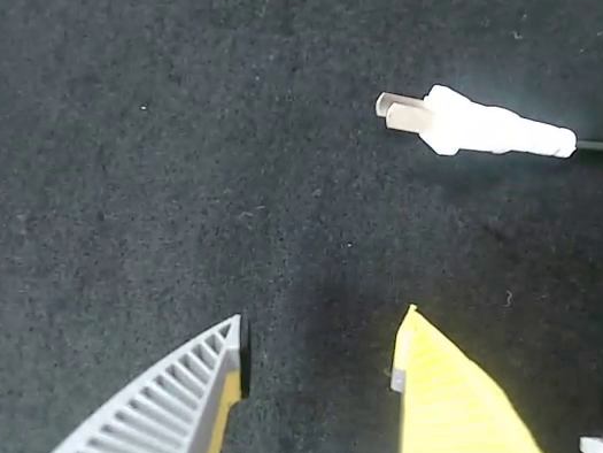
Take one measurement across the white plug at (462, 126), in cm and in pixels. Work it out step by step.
Real span ~ 4.8 cm
Edge pixels: (379, 98), (543, 155)
Span in pixels = sqrt((543 - 379)**2 + (155 - 98)**2) = 174 px
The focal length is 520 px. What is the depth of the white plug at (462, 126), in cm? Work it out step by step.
Depth = focal length * real span / span in pixels = 520 * 4.8 / 174 = 14.3 cm
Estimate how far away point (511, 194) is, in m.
0.149
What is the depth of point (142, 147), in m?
0.158
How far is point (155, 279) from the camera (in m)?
0.156
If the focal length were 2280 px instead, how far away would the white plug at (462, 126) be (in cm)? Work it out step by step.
Depth = focal length * real span / span in pixels = 2280 * 4.8 / 174 = 62.9 cm
